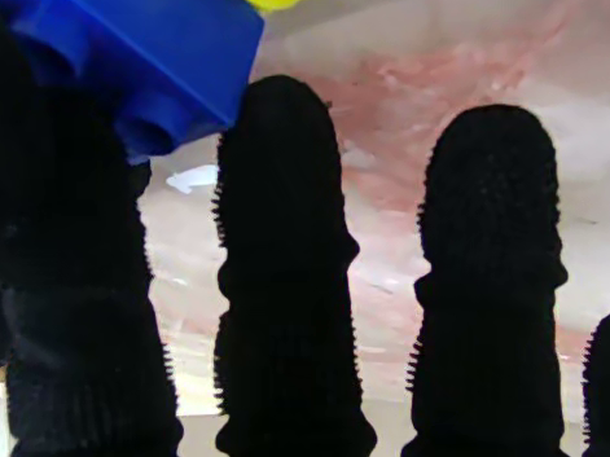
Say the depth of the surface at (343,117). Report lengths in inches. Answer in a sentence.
In this image, the depth of the surface at (343,117) is roughly 6.5 in.
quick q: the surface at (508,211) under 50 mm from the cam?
no
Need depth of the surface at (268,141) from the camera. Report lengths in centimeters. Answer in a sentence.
The surface at (268,141) appears at a camera distance of 11.7 cm.
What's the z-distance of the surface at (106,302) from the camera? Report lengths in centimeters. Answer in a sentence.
The estimated depth of the surface at (106,302) from the camera is 10.7 cm.
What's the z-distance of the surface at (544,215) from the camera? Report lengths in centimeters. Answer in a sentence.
From the viewpoint of this photo, the surface at (544,215) is 11.2 cm away.
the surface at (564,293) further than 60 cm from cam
no
